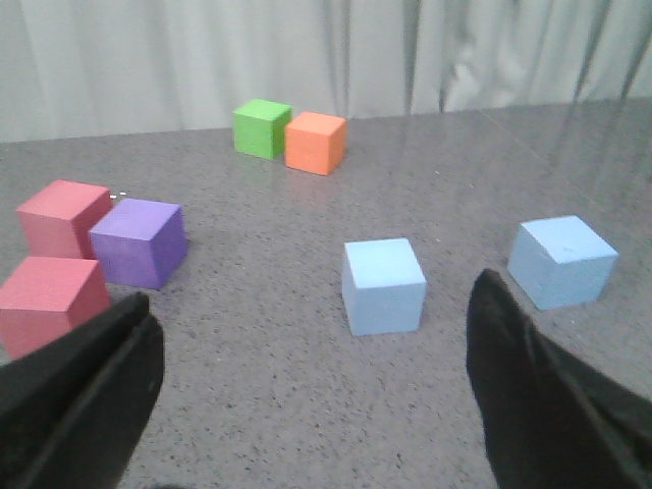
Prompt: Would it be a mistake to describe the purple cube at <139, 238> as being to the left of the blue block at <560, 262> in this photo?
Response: no

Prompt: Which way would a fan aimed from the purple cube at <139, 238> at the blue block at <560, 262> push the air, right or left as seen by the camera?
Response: right

